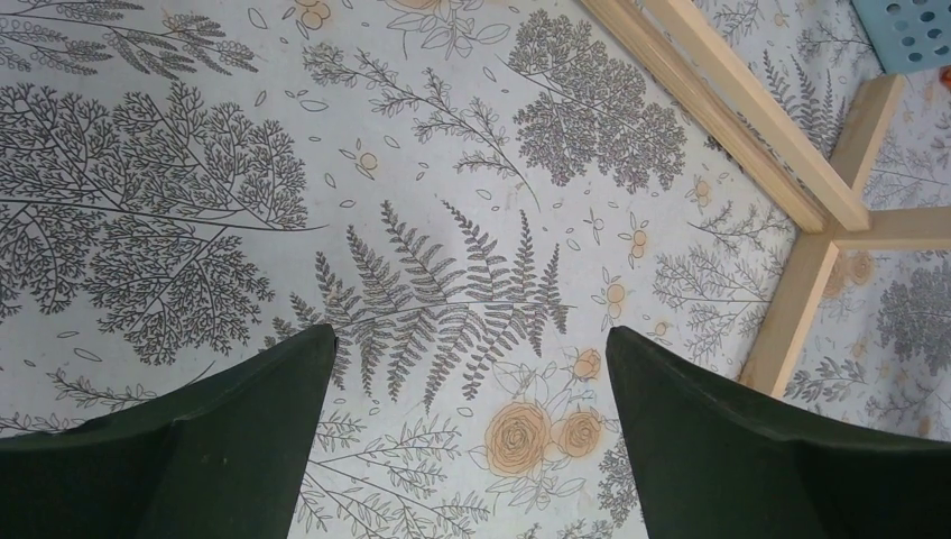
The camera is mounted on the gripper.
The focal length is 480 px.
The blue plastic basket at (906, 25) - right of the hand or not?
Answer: yes
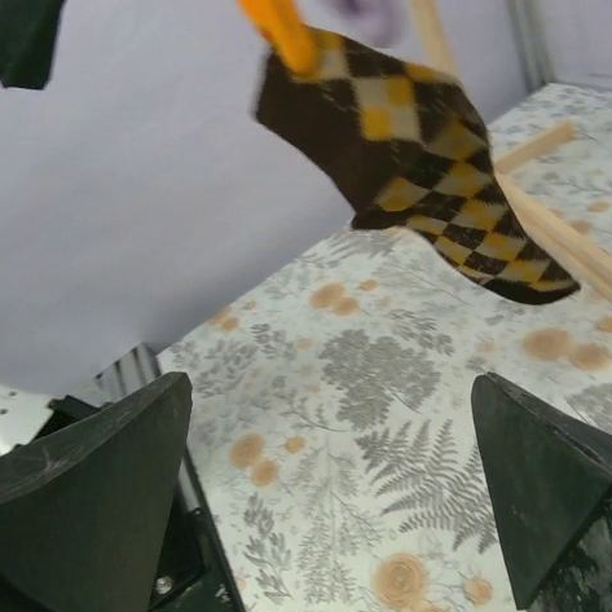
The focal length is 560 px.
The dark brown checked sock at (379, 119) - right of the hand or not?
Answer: yes
